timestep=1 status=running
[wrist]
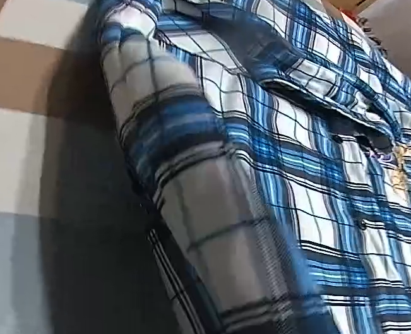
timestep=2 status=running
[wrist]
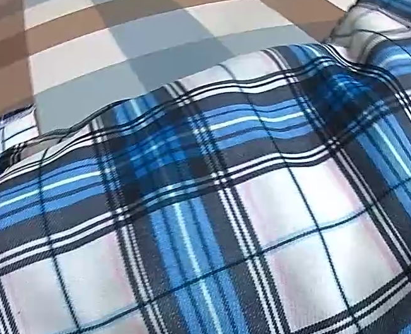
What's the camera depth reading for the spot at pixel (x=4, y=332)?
The camera sees the spot at pixel (x=4, y=332) at a depth of 4.0 inches.

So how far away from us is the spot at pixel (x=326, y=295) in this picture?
The distance between the camera and the spot at pixel (x=326, y=295) comes out to 4.2 inches.

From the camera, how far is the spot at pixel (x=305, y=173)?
Measured from the camera, the spot at pixel (x=305, y=173) is 4.9 inches away.

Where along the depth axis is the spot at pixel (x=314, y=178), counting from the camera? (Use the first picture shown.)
Seen from the camera, the spot at pixel (x=314, y=178) lies at a depth of 11.3 inches.

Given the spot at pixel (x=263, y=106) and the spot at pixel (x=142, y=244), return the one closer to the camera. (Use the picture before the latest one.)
Looking at the spot at pixel (x=263, y=106) and the spot at pixel (x=142, y=244), the camera sits closer to the spot at pixel (x=142, y=244).

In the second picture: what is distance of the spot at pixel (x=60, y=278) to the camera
The spot at pixel (x=60, y=278) appears at a camera distance of 4.3 inches.

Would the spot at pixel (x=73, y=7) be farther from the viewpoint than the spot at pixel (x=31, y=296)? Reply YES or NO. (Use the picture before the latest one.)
YES

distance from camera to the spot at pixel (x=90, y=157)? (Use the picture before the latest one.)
The camera is separated from the spot at pixel (x=90, y=157) by 7.2 inches.

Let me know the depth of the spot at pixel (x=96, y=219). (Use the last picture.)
As far as I can tell, the spot at pixel (x=96, y=219) is 4.8 inches from the camera.

